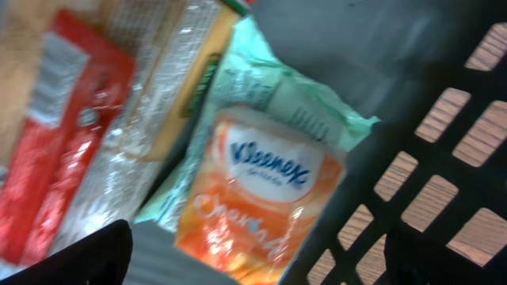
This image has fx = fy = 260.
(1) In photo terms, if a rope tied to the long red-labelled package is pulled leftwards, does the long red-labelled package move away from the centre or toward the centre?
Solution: away from the centre
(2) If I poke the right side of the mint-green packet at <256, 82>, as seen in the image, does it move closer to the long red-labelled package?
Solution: yes
